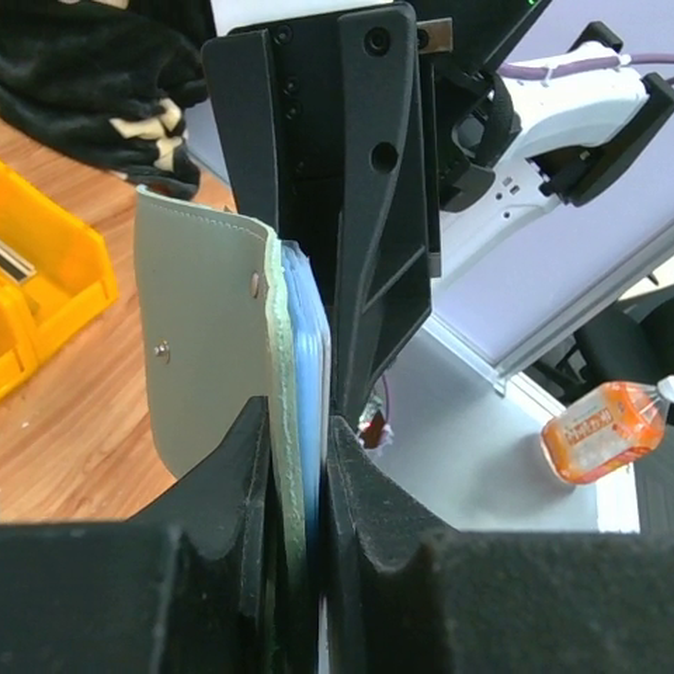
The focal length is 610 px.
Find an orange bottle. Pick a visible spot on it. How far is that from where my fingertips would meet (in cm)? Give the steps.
Where the fingertips would meet: at (304, 419), depth: about 14.9 cm
Orange bottle: at (608, 428), depth: about 80.7 cm
Ahead = object depth - fingertip depth = 80.7 - 14.9 = 65.8 cm
Right of the fingertips: about 40.4 cm
Down from the fingertips: about 9.6 cm
Distance = sqrt(ahead^2 + right^2 + down^2) = sqrt(65.8^2 + 40.4^2 + 9.6^2) = 77.8 cm
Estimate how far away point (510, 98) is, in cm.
35.0
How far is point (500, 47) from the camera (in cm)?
26.5
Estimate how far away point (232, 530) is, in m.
0.07
